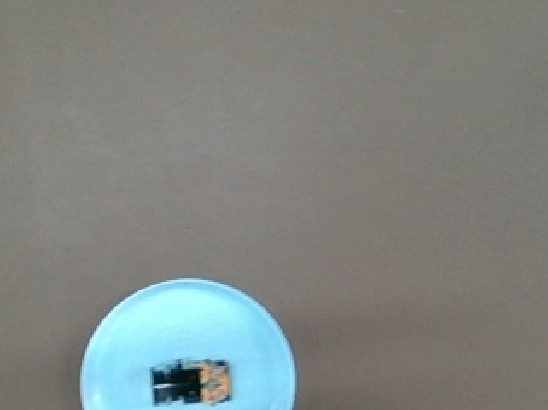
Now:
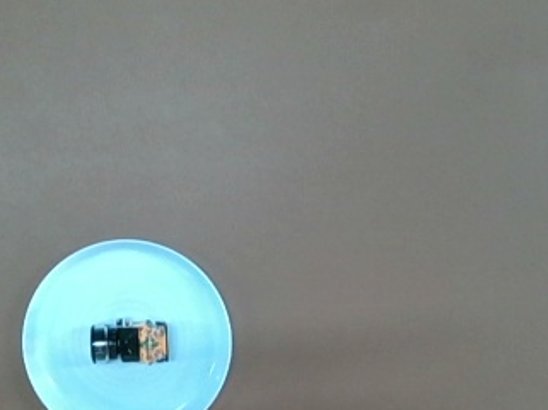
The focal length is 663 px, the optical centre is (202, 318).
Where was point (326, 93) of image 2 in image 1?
[382, 121]
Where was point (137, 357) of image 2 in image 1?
[199, 399]
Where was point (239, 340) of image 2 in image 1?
[301, 376]
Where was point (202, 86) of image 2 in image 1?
[255, 120]
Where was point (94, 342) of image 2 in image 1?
[156, 385]
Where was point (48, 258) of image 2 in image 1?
[104, 300]
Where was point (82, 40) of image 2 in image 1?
[133, 78]
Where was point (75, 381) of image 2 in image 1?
out of view
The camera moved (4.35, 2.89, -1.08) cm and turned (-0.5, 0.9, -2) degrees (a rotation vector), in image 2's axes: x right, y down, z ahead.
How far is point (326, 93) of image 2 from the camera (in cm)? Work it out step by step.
In image 1: (382, 121)
Lens distortion: small
With the camera's turn undone = (382, 121) rotated by (0.5, -0.9, 2) degrees = (378, 122)
Disparity in x = 378 - 326 = 52 px
Pixels from centre = 378 - 202 = 176 px
Depth = (focal length · move right - pixels from centre · move ahead) / disparity = (663 · 4.35 - 176 · (-1.08)) / 52 = (2884.05 - (-190.08)) / 52 = 3074.13 / 52 = 59.1 cm
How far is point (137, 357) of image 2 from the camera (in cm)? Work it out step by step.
In image 1: (199, 399)
Lens distortion: small
With the camera's turn undone = (199, 399) rotated by (0.5, -0.9, 2) degrees = (186, 393)
Disparity in x = 186 - 137 = 49 px
Pixels from centre = 186 - 202 = -16 px
Depth = (focal length · move right - pixels from centre · move ahead) / disparity = (663 · 4.35 - (-16) · (-1.08)) / 49 = (2884.05 - 17.28) / 49 = 2866.77 / 49 = 58.5 cm
